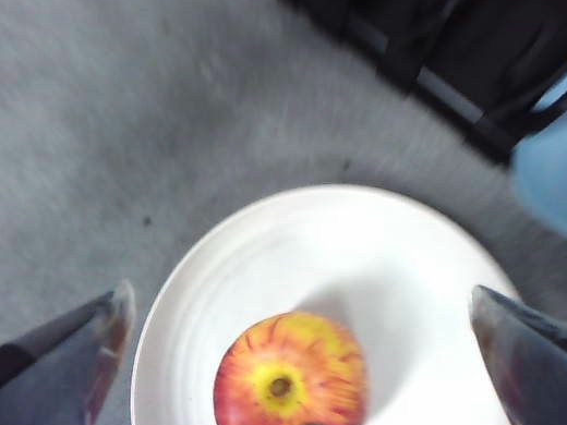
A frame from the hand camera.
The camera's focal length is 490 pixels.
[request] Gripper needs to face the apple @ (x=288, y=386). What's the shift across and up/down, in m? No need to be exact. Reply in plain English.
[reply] Centering the claw on the apple @ (x=288, y=386) means moving it 0.01 metres left and 0.07 metres down.
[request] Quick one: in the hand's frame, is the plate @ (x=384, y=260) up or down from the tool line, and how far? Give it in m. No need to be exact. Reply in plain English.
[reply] The TCP, moving up or down in the end effector's frame to center on the plate @ (x=384, y=260), needs to go 0.05 metres down.
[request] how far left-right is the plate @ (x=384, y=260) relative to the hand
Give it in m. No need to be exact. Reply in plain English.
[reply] The lateral shift required before the jaws line up with the plate @ (x=384, y=260) is 0.04 metres right.
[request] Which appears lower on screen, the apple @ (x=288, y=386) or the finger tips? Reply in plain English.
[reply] The apple @ (x=288, y=386) is lower in the photo.
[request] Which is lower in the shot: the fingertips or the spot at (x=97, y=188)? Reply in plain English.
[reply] The fingertips are lower in the shot.
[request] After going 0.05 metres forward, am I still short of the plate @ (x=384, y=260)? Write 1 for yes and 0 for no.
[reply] 1
